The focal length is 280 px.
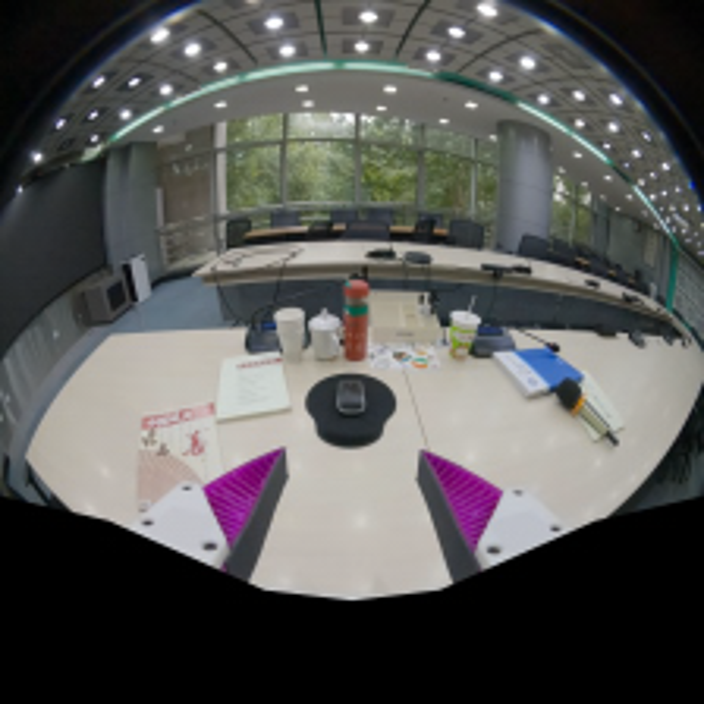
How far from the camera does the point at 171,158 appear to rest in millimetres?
3361

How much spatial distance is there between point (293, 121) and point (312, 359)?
5.28m

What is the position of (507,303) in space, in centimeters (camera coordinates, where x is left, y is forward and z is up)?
(-146.9, 228.3, 45.3)

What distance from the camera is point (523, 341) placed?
92.0cm

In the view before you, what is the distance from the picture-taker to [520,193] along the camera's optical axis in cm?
304.3

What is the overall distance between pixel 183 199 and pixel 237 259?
3707 millimetres

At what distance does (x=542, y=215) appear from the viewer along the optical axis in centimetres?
307.6

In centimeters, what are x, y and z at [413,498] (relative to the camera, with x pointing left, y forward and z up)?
(-10.6, 42.4, -25.7)

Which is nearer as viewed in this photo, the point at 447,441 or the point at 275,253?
the point at 447,441

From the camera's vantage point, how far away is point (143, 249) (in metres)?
3.48

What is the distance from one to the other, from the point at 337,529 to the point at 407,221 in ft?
18.46

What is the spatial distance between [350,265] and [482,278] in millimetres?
993

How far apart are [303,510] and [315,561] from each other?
9.8 centimetres

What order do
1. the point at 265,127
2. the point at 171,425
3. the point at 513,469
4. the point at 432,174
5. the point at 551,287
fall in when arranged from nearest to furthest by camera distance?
1. the point at 513,469
2. the point at 171,425
3. the point at 551,287
4. the point at 265,127
5. the point at 432,174

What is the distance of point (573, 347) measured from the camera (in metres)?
0.89

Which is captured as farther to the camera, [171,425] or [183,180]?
[183,180]

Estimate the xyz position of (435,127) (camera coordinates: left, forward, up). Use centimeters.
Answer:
(-164.8, 386.7, 445.1)

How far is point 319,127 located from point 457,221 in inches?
130.73

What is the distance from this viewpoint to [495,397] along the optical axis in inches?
25.49

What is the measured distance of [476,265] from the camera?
6.163 feet

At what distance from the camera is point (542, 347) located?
87.6 centimetres

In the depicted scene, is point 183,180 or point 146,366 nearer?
point 146,366

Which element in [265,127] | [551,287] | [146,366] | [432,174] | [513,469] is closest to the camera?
[513,469]
